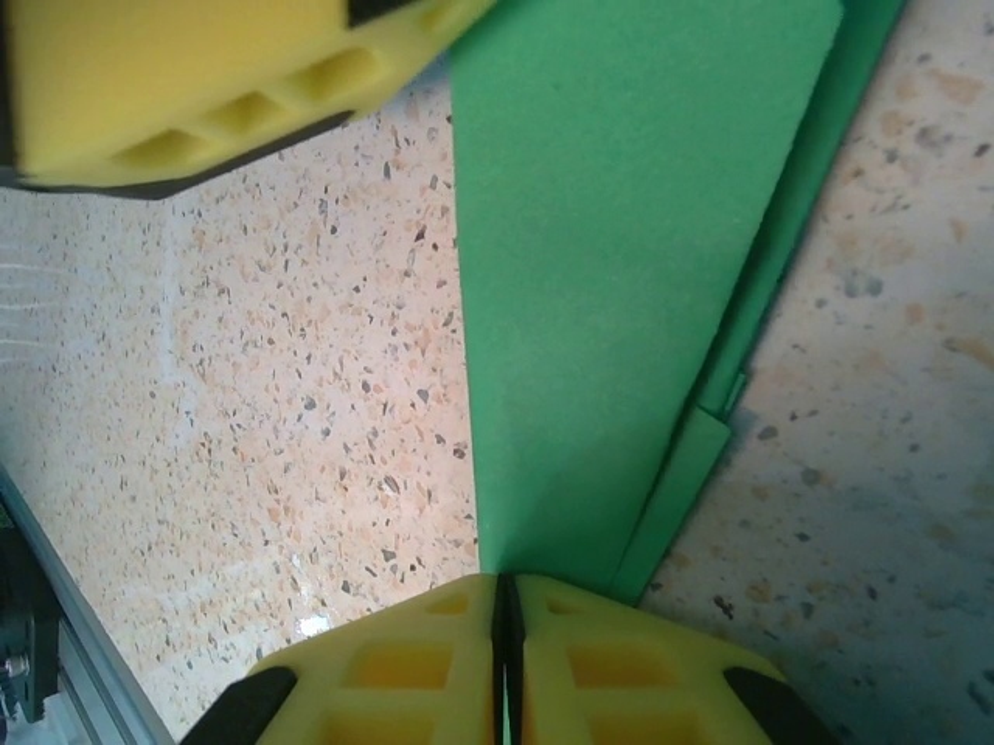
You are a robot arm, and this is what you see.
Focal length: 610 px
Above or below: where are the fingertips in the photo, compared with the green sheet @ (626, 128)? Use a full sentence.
In the photo, the fingertips are below the green sheet @ (626, 128).

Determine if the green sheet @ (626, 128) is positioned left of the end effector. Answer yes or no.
no

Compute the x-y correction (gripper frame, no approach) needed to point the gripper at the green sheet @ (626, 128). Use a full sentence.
In gripper coordinates, pointing the fingers straight at the green sheet @ (626, 128) calls for a shift of 1.4 cm right and 6.7 cm up.

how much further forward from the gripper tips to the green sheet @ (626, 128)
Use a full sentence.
Only counting the approach direction, the green sheet @ (626, 128) is forward of the fingertip plane by 1.0 cm.

